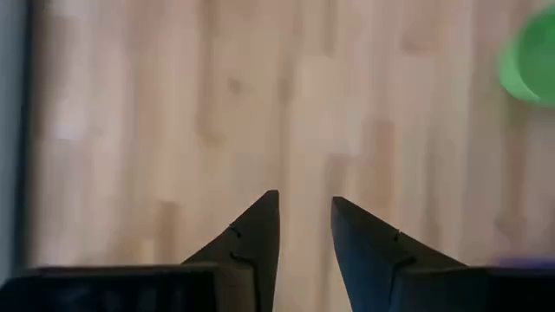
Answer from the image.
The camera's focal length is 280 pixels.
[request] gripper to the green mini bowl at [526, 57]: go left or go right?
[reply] right
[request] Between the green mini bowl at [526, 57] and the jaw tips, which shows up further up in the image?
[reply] the green mini bowl at [526, 57]
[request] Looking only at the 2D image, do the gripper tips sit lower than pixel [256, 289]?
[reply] no
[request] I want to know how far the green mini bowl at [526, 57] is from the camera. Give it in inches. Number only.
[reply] 12.5
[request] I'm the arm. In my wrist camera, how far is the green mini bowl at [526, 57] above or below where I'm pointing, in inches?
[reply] up 2.2
